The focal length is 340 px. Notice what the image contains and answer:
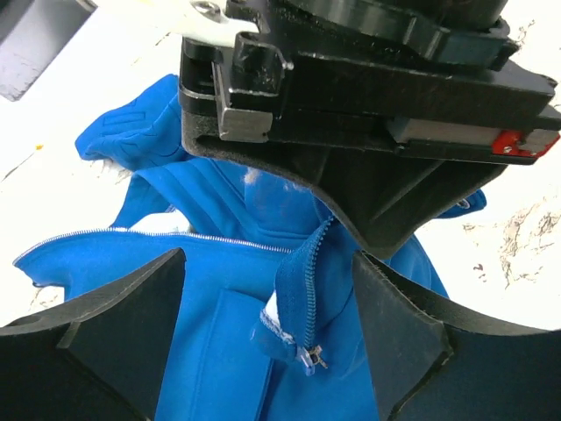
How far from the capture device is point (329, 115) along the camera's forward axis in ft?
0.265

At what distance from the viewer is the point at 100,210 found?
480mm

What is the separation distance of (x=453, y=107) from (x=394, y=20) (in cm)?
2.4

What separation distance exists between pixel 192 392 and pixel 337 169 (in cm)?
25.9

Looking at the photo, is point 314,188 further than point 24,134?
No

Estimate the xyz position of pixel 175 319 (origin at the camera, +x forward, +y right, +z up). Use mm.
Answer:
(138, -43, -42)

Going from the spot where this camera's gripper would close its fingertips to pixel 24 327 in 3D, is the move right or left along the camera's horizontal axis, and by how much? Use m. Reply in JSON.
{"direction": "left", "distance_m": 0.045}

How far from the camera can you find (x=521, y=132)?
8.8cm

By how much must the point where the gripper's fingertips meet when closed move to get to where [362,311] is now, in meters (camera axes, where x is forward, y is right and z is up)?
(-0.018, 0.037, -0.018)

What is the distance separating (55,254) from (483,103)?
1.250 feet

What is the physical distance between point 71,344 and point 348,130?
78 millimetres

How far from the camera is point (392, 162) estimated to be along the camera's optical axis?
12.2cm

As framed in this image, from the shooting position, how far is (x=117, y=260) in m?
0.324

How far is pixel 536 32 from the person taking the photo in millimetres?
469

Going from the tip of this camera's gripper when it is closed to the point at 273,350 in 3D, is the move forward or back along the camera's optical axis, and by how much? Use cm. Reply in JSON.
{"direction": "forward", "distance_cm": 4.4}

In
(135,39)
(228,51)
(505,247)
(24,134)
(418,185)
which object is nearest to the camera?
(228,51)

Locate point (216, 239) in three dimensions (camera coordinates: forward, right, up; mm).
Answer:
(333, -65, -23)

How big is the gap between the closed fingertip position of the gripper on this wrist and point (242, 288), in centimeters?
16.7

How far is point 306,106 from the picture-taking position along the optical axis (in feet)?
0.240

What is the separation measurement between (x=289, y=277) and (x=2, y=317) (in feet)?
1.525

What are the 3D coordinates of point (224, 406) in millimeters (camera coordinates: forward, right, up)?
(276, -47, -155)

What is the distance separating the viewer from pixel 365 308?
128mm

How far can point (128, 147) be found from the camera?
0.403m

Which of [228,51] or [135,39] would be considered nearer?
[228,51]

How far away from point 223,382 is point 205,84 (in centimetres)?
26.5

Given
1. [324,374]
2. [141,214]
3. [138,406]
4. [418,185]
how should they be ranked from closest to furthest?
[138,406] < [418,185] < [324,374] < [141,214]

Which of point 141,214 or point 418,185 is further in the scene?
point 141,214
